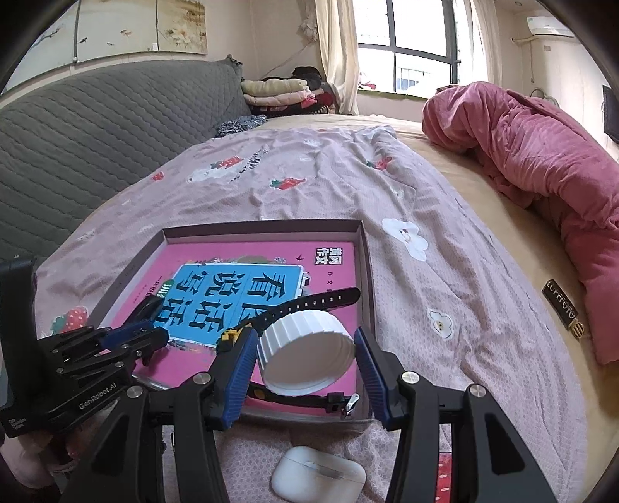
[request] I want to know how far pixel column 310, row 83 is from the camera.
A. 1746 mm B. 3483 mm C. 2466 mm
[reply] A
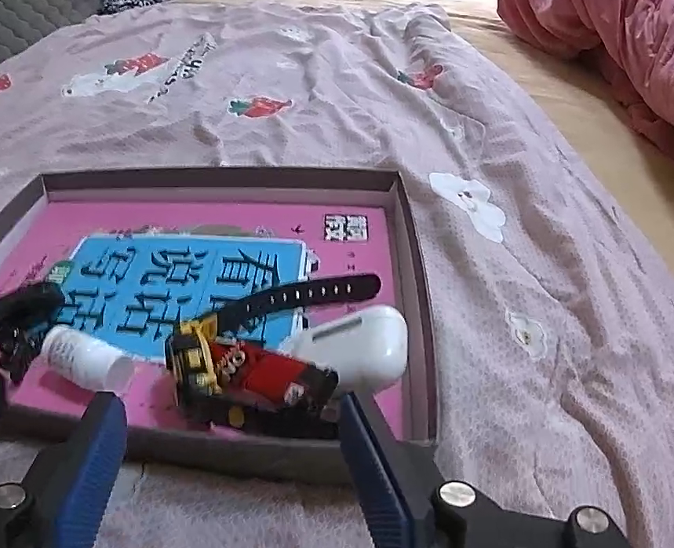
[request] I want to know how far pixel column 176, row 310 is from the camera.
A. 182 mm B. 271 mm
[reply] B
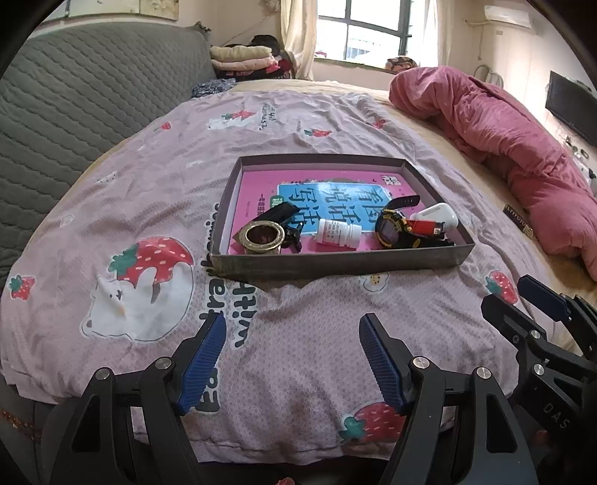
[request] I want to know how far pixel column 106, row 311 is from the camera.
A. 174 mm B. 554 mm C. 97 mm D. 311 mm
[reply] A
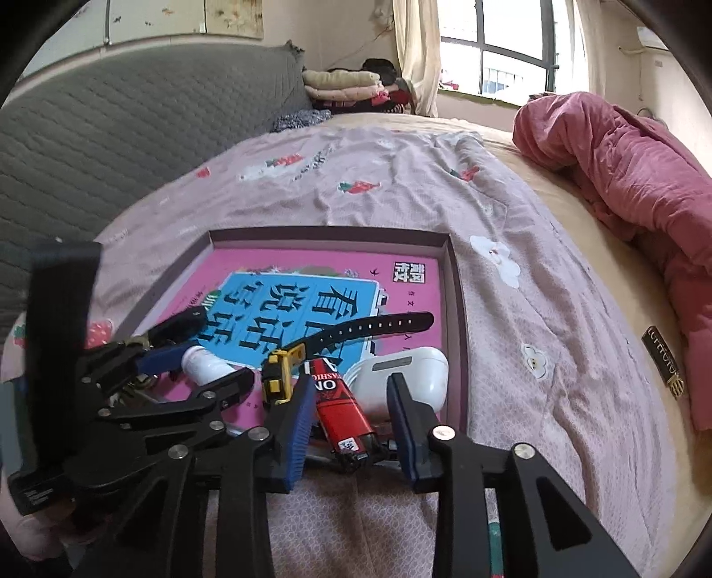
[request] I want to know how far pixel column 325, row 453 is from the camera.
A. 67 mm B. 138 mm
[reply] B
